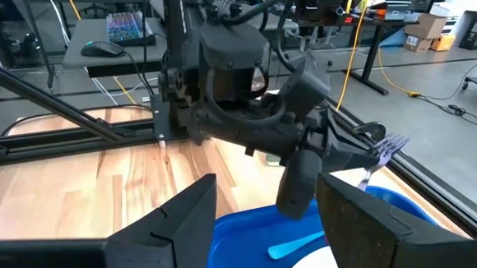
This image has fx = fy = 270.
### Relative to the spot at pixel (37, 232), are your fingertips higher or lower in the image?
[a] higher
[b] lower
a

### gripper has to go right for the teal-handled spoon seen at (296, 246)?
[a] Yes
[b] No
a

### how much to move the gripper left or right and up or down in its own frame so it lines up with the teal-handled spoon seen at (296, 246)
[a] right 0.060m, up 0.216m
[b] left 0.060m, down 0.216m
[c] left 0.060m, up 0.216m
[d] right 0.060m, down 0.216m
d

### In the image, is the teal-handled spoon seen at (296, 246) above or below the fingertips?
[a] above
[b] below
b

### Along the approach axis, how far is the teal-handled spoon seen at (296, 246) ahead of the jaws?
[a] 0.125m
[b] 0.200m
b

